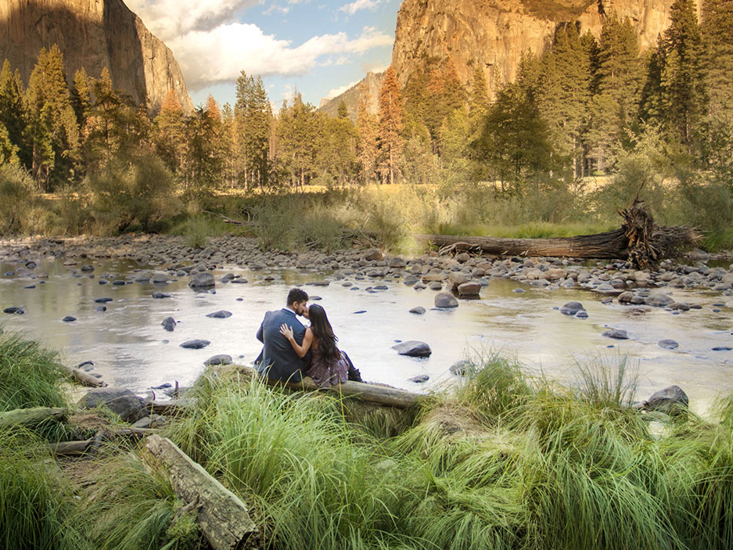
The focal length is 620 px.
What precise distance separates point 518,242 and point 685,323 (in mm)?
8331

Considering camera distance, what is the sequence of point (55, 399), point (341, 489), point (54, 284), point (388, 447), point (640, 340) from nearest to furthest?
point (341, 489), point (388, 447), point (55, 399), point (640, 340), point (54, 284)

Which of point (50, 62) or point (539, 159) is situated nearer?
point (539, 159)

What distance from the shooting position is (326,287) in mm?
13231

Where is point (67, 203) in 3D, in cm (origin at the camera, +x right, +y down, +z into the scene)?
(-1194, -285, 2355)

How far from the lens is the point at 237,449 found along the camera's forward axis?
127 inches

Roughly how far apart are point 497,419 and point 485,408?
32cm

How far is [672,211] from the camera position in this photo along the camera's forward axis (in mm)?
18950

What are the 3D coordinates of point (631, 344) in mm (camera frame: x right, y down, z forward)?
(3297, 840, 8318)

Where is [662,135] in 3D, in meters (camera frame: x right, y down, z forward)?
(17.75, -8.59, 39.09)

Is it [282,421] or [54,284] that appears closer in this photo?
[282,421]

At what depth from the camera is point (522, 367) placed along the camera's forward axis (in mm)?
5565

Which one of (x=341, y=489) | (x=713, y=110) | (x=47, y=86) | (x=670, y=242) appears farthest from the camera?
(x=47, y=86)

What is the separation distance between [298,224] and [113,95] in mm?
45753

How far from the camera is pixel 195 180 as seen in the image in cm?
2695

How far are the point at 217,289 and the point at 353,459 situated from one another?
1040cm

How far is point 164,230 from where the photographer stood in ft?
81.8

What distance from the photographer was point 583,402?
4.24m

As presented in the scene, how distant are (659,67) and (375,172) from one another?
3160 cm

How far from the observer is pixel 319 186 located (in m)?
27.6

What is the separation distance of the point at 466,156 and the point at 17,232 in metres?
19.8

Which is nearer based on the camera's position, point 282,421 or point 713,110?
point 282,421

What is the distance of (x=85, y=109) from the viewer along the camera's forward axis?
61.5 metres
